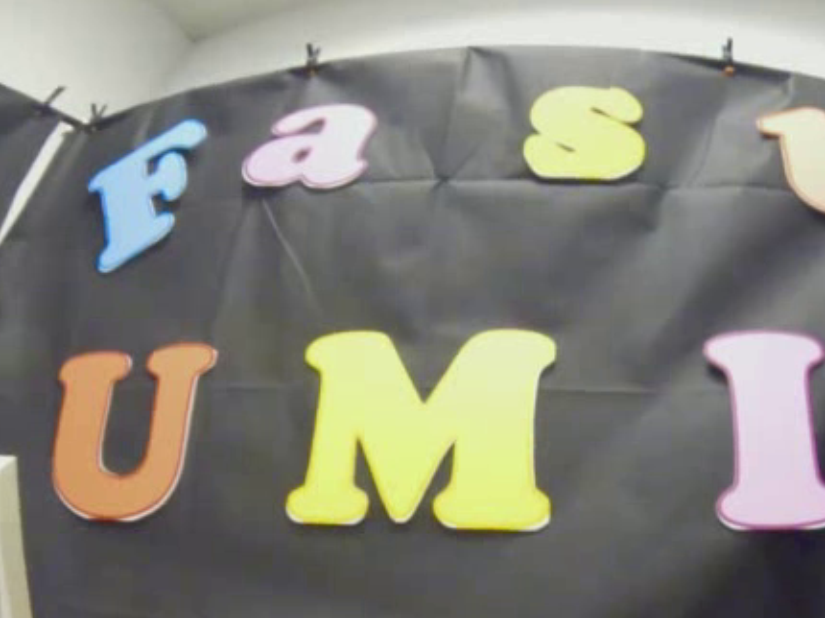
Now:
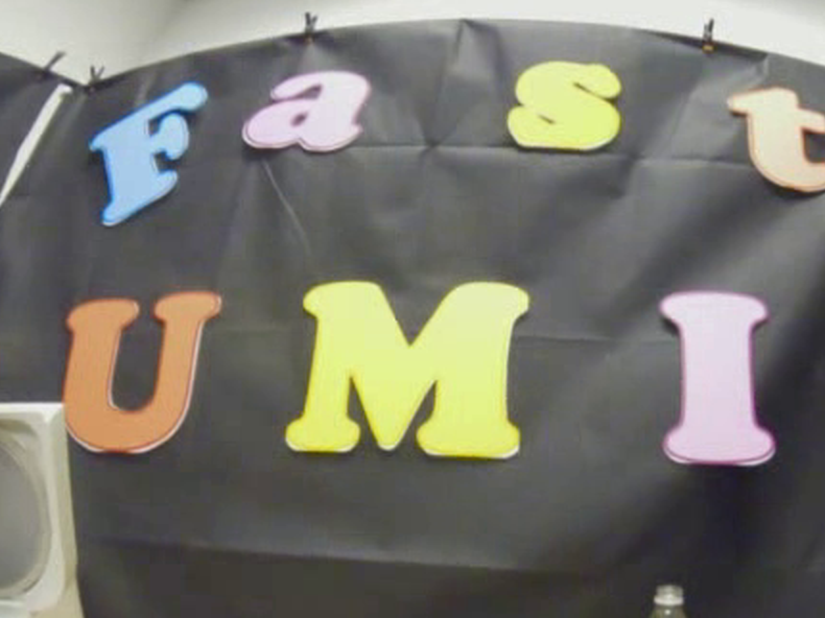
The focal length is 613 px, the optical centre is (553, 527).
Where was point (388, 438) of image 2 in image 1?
[401, 508]
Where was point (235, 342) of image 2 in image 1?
[232, 400]
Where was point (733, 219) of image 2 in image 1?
[776, 251]
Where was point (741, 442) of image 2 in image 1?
[804, 502]
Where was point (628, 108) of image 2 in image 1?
[652, 134]
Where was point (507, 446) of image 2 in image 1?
[536, 515]
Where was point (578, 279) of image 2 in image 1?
[610, 323]
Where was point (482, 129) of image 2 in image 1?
[497, 161]
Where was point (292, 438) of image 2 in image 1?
[294, 508]
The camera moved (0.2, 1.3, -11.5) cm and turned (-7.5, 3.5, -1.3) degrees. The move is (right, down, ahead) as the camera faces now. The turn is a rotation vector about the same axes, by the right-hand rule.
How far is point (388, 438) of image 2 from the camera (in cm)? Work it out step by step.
Match in image 1: (401, 508)
Lens distortion: too large to triangulate
Depth: about 84.1 cm
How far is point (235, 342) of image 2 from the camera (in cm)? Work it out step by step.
Match in image 1: (232, 400)
Lens distortion: too large to triangulate
Depth: about 79.9 cm
